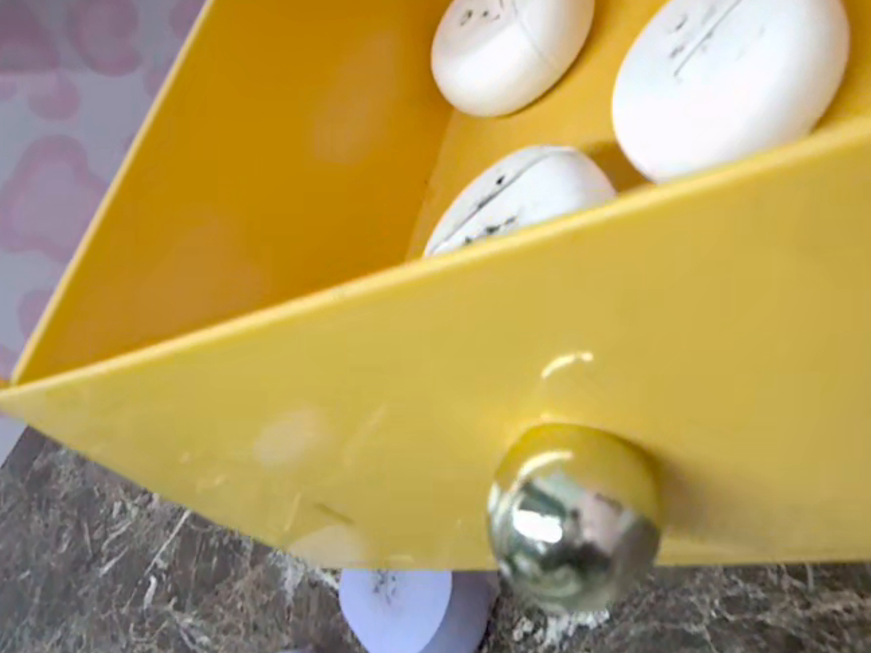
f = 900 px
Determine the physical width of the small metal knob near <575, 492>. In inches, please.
0.9 inches
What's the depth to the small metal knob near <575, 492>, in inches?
4.4 inches
